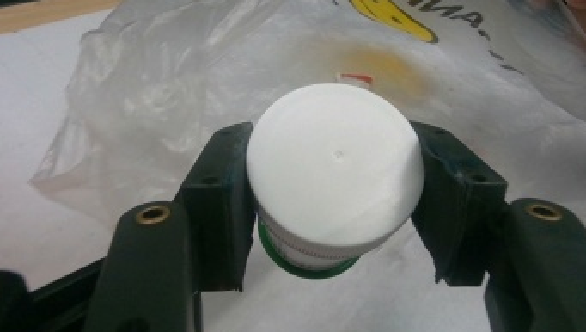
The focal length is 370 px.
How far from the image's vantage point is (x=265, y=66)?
13.58 inches

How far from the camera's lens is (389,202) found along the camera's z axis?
7.5 cm

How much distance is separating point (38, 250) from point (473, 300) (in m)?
0.239

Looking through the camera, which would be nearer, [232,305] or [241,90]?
[232,305]

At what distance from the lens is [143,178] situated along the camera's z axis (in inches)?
9.57

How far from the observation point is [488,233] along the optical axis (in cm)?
6.7

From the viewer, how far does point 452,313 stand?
19.7cm

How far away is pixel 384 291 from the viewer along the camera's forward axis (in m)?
0.203

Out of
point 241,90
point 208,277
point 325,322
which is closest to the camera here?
point 208,277

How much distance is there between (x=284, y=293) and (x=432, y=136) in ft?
0.462

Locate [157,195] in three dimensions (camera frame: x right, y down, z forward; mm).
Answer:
(-84, 18, 235)

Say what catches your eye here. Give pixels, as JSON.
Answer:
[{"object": "bag", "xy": [205, 66]}]

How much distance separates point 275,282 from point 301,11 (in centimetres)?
32.0

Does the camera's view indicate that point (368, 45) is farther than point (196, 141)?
Yes

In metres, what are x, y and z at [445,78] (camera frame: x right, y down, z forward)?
(0.154, -0.088, 0.370)

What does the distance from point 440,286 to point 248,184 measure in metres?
0.171

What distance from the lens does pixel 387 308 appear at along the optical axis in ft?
0.643

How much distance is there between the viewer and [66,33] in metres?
0.356
